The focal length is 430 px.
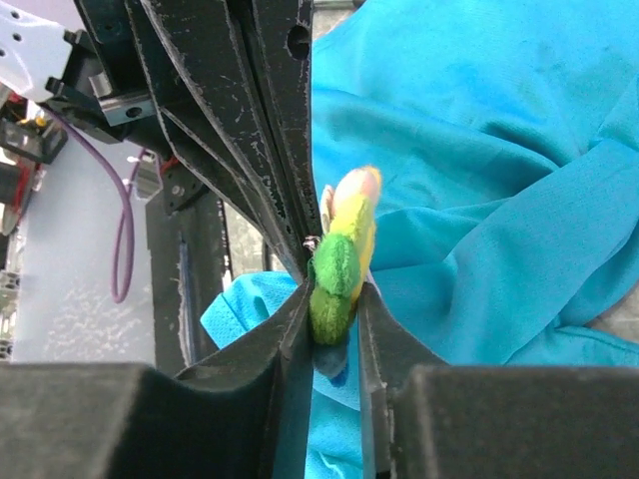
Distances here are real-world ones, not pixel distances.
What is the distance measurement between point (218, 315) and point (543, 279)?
151 mm

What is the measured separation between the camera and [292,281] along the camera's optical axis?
171 millimetres

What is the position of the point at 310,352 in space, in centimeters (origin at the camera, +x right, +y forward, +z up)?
(-0.2, 11.8, -3.1)

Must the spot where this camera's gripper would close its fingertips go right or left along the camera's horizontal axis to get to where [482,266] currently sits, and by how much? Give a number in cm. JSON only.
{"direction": "right", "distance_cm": 7.4}

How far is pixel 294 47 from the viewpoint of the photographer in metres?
0.126

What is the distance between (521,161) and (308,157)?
0.142 m

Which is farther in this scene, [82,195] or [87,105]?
[82,195]

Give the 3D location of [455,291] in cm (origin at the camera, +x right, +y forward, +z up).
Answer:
(6.8, 21.0, -2.6)

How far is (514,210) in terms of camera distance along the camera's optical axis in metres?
0.205

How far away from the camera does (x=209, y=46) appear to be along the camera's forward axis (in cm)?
11.7

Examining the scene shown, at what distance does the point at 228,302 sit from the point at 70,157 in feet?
2.358

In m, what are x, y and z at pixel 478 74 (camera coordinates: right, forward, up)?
(0.105, 0.276, 0.109)

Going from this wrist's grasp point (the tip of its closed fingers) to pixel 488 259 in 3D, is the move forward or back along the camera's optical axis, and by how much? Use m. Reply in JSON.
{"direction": "forward", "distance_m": 0.057}

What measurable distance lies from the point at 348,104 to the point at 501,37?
0.112 m

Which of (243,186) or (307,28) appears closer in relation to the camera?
(307,28)

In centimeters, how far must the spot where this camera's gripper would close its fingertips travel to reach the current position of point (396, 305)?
7.8

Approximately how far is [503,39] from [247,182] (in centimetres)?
22.1

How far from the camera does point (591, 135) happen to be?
0.751 feet

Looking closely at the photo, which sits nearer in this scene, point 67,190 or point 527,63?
point 527,63

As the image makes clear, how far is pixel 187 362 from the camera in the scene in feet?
1.355

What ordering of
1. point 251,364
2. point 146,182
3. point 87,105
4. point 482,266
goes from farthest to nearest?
point 146,182, point 87,105, point 482,266, point 251,364

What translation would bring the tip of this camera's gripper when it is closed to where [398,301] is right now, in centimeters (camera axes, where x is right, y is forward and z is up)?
(3.4, 6.9, -1.4)

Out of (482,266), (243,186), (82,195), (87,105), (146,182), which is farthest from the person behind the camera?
(82,195)

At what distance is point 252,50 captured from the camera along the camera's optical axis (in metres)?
0.124

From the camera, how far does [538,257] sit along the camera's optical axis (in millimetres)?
198

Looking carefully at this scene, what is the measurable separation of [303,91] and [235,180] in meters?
0.053

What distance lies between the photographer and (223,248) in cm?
43.0
